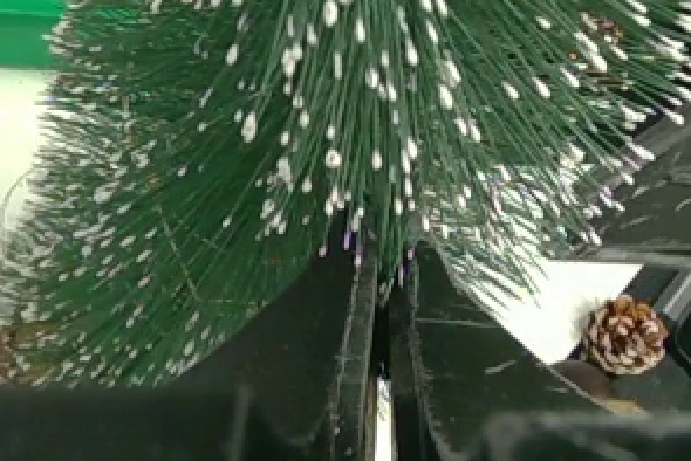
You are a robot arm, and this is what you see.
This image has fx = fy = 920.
Question: Dragging the pine cone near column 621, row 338 to the left in the image: toward the centre or away from the centre?
Answer: Toward the centre

Question: A card covers exactly one half of the image, left or right. Which half must it be if the pine cone is hidden?
Answer: Right

